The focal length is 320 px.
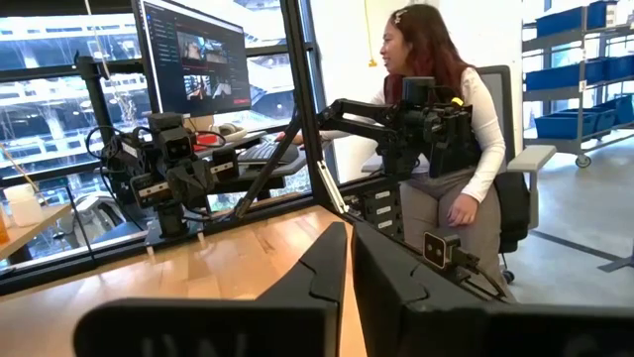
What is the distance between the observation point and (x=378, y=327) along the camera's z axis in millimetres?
69

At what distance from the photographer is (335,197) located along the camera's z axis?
2.538ft

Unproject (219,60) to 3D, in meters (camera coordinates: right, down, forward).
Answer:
(-0.376, -0.450, 1.195)

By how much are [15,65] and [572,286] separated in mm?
4094

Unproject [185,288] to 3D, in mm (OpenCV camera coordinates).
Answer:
(-222, 177, 528)

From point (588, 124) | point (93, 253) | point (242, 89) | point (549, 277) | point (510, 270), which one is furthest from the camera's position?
point (588, 124)

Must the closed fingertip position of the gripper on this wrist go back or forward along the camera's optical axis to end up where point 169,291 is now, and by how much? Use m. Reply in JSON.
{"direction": "forward", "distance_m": 0.420}

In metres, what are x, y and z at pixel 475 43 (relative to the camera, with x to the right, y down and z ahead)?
(1.453, -1.285, 2.962)

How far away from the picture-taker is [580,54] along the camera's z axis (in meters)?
3.063

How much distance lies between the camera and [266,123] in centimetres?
305.1

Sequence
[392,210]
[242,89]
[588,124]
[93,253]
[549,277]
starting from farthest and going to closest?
[588,124]
[549,277]
[242,89]
[392,210]
[93,253]

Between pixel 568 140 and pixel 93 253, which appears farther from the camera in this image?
pixel 568 140

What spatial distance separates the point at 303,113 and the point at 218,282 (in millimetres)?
422

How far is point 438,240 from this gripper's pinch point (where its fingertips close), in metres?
0.369

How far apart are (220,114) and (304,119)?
1.872 feet

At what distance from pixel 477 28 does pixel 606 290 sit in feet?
7.917

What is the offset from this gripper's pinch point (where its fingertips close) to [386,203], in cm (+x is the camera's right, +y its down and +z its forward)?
(18.1, 4.5, 80.8)

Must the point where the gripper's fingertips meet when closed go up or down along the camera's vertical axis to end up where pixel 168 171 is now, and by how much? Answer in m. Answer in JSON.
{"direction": "up", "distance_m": 0.037}

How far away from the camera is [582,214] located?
2.229 m

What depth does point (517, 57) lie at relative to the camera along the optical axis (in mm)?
3122

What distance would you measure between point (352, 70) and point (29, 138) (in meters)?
2.853

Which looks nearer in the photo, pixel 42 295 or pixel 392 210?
pixel 42 295

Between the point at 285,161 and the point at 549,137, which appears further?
the point at 549,137

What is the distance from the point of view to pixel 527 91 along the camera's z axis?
344.2cm

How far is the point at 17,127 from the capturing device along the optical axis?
2650 mm

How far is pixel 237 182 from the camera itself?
106.3 cm

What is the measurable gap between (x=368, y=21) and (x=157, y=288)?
3.007 metres
